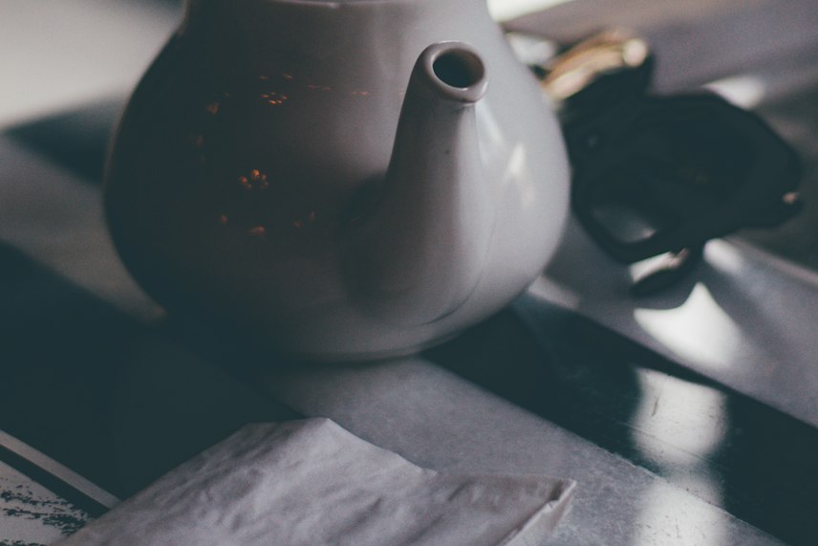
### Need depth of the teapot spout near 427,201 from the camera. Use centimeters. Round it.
64

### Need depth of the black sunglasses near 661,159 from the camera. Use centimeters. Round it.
77

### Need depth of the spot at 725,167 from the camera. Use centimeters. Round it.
76

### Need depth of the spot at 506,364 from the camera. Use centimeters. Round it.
69

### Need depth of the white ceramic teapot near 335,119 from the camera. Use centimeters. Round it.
66

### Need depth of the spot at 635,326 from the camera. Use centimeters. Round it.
72

